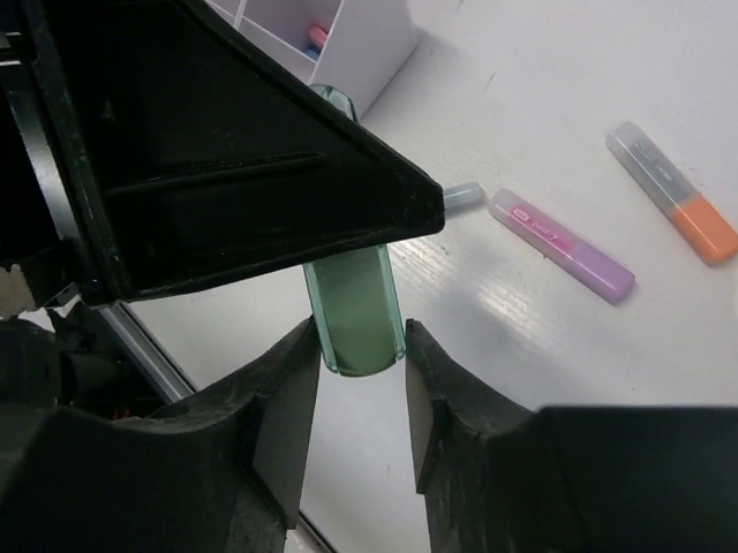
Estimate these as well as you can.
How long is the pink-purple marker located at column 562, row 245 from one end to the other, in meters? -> It's about 0.119 meters long.
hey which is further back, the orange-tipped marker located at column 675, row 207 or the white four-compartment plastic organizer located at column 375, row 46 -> The white four-compartment plastic organizer.
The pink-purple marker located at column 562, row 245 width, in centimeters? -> Approximately 2.5 centimeters.
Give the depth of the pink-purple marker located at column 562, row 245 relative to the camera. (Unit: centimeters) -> Close to 32.5 centimeters.
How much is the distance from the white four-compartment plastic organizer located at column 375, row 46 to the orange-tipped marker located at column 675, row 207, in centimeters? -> 25.8 centimeters
